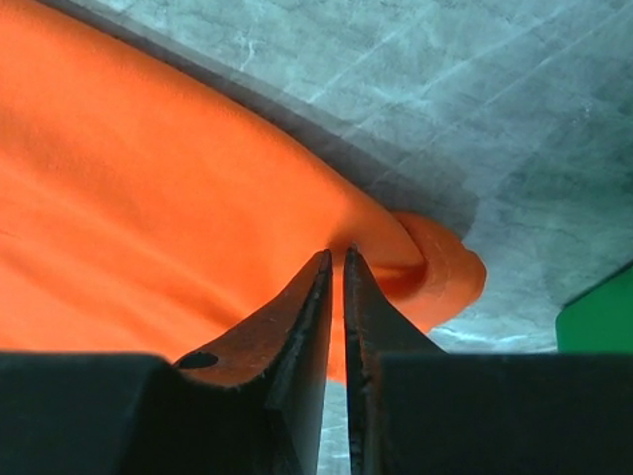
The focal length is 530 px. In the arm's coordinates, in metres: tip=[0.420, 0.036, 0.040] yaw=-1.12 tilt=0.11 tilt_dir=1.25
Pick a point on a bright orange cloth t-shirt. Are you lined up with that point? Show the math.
Bright orange cloth t-shirt: at (109, 206)
Spot straight below the gripper: (339, 248)
Offset right in the image ≈ -0.071 m
Offset up in the image ≈ 0.004 m
Image right, in the arm's axes = (cos(yaw), sin(yaw)) = (cos(-1.12), sin(-1.12)) = (0.436, -0.900)
Image up, in the arm's axes = (-sin(yaw), cos(yaw)) = (0.900, 0.436)
Move = offset right * image right + offset up * image up = -0.071 * (0.436, -0.900) + 0.004 * (0.900, 0.436) = (-0.027, 0.066) m
New position = tip + move = (0.420, 0.036) + (-0.027, 0.066) = (0.393, 0.102) m
Length of the move = sqrt((-0.027)^2 + 0.066^2) = 0.071 m
Lined up (within 0.02 m)? 0.071 >= 0.02, so no
